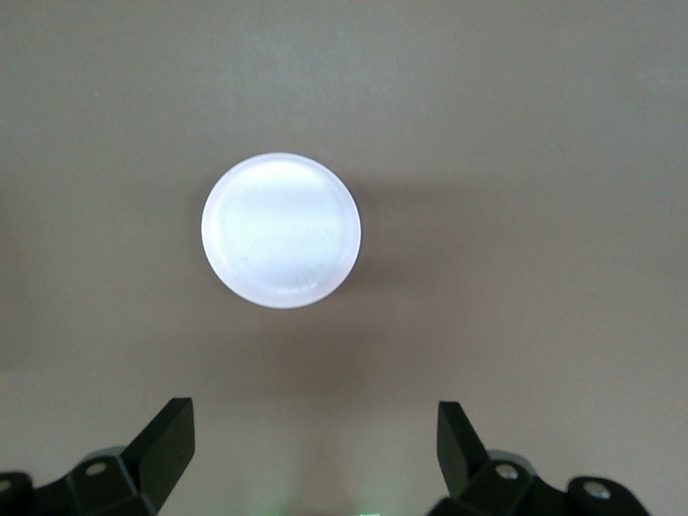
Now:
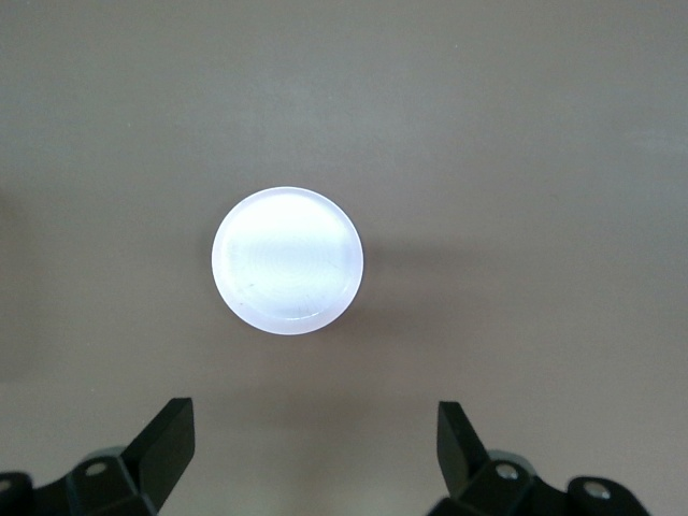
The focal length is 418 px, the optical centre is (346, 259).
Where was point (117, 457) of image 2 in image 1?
on the gripper
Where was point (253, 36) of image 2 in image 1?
out of view
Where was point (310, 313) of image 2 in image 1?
[308, 284]
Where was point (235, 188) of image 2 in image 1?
[220, 158]
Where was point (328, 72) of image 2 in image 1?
[311, 22]
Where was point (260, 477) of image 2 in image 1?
[270, 445]
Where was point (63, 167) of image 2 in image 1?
[31, 145]
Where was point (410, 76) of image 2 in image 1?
[401, 22]
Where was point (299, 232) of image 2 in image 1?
[291, 201]
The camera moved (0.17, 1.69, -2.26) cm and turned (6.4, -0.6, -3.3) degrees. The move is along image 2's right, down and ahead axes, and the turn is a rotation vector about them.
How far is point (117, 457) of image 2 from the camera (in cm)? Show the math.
Match in image 1: it moves with the camera, so can't triangulate
Depth ≈ 11.3 cm
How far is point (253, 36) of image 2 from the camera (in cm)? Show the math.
Match in image 1: out of view, so can't triangulate
Depth ≈ 47.6 cm
